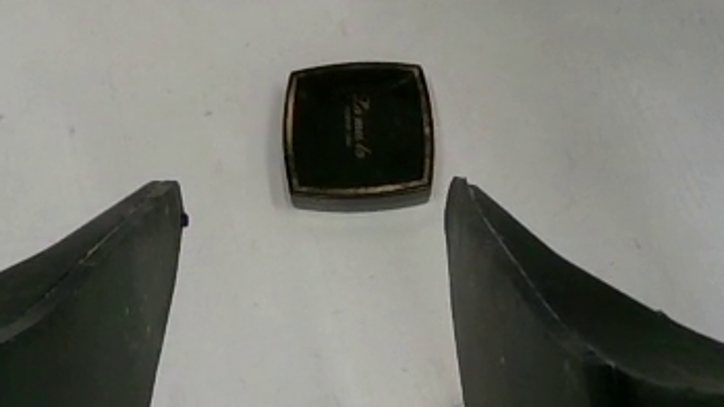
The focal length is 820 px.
Would the black compact make it through a 0.13 metres-wide passage?
(A) Yes
(B) No

(A)

